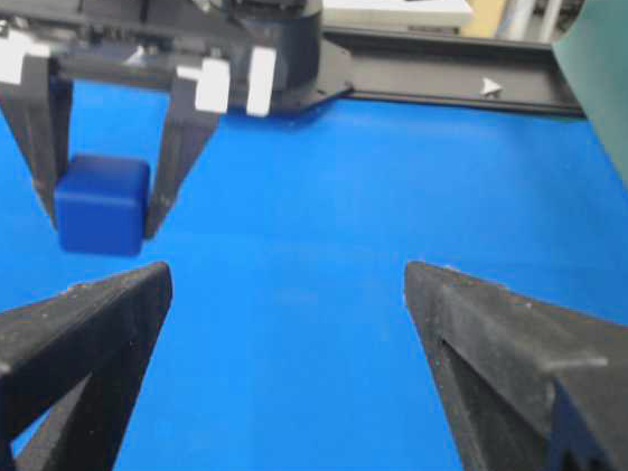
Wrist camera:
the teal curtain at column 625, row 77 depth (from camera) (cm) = 76
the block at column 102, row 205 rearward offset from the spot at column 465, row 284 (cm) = 18
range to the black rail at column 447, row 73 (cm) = 87
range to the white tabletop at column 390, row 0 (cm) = 116
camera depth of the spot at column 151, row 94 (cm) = 74
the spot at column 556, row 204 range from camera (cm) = 68
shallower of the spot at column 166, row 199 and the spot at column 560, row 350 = spot at column 560, row 350
